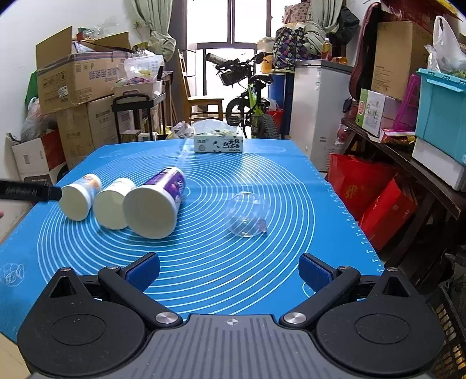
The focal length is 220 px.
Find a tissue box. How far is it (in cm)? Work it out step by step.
Position in the image: (206, 142)
Opposite edges: (194, 142), (242, 142)
Apparent size = 242 - 194 = 48 px
True size ≈ 12.9 cm
Depth = focal length * true size / apparent size = 220 * 12.9 / 48 = 59.1 cm
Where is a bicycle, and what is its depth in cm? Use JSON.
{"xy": [232, 71], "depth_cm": 135.3}
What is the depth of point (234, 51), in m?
2.487
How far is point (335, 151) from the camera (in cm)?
123.1
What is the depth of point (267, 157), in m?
0.548
